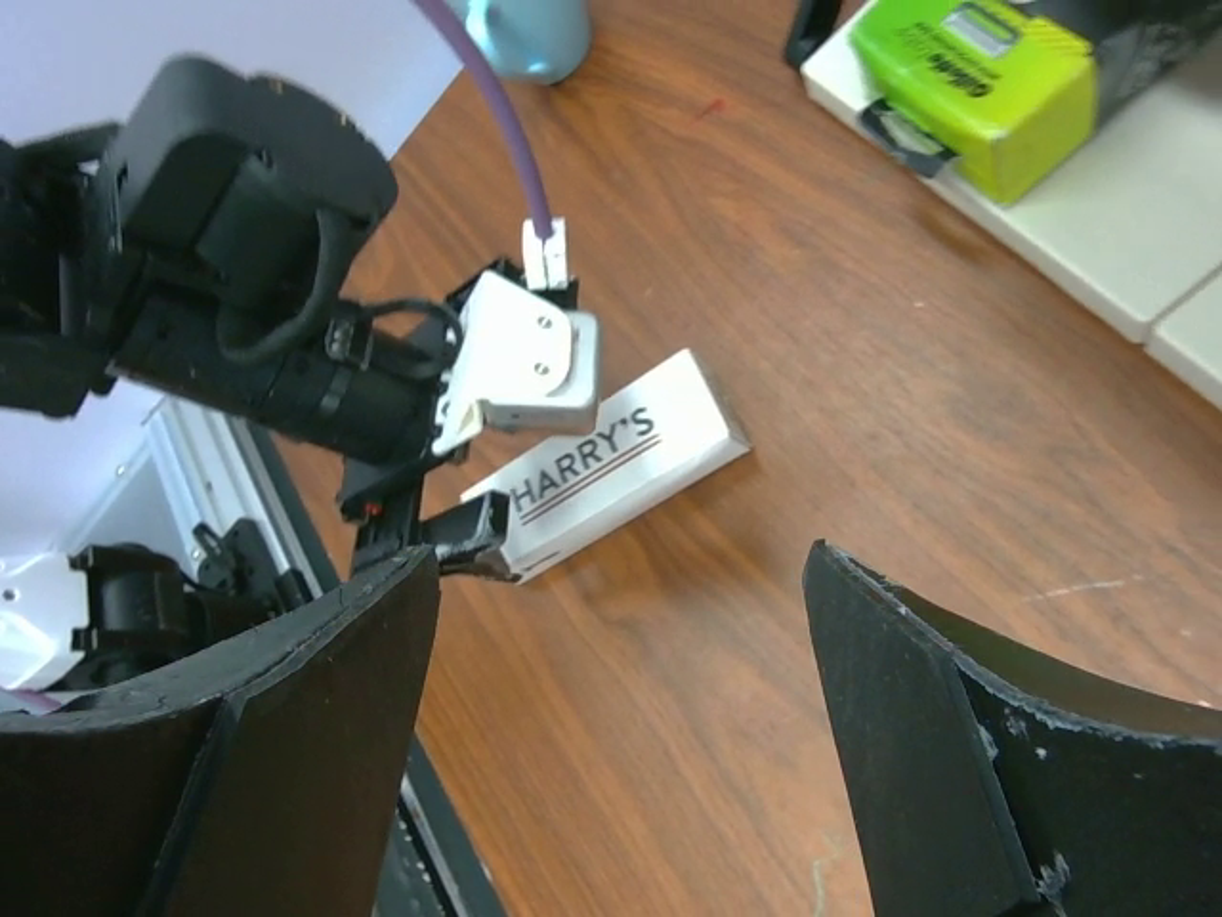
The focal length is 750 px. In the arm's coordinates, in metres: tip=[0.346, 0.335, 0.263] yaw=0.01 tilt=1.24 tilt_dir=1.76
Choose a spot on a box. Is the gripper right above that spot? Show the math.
Box: pixel (631, 447)
Where the gripper would land: (869, 648)
Error right in the image ≈ -0.107 m
Error up in the image ≈ 0.107 m
Image right, in the arm's axes = (cos(yaw), sin(yaw)) = (cos(0.01), sin(0.01)) = (1.000, 0.010)
Image up, in the arm's axes = (-sin(yaw), cos(yaw)) = (-0.010, 1.000)
Move = error right × image right + error up × image up = -0.107 × (1.000, 0.010) + 0.107 × (-0.010, 1.000) = (-0.108, 0.106) m
New position = tip + move = (0.346, 0.335) + (-0.108, 0.106) = (0.238, 0.441) m
Length of the move = √((-0.108)² + 0.106²) = 0.151 m
Lined up (within 0.02 m)? 0.151 ≥ 0.02, so no
